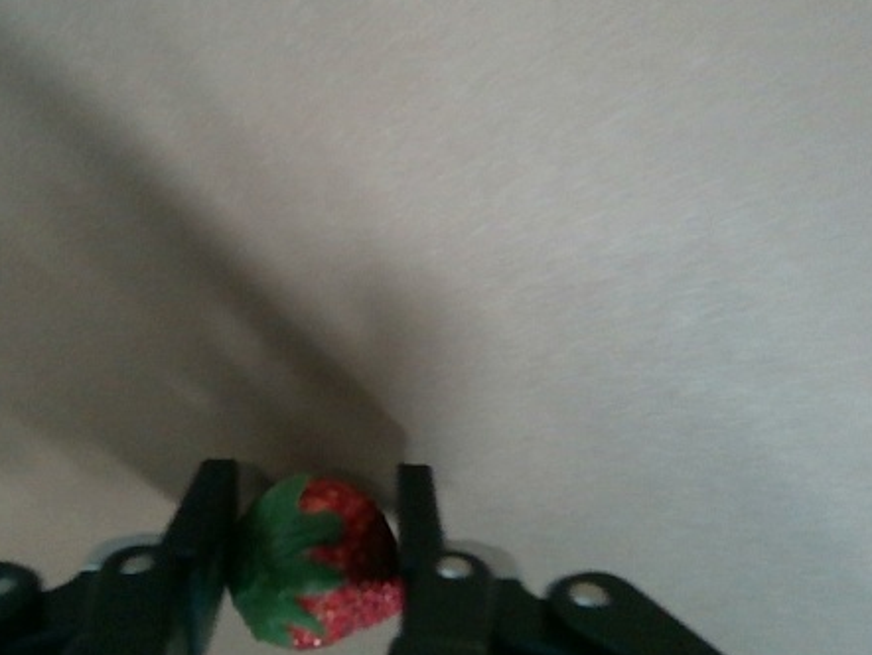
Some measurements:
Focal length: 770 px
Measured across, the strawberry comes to 32 millimetres.
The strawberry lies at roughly 132 millimetres from the camera.
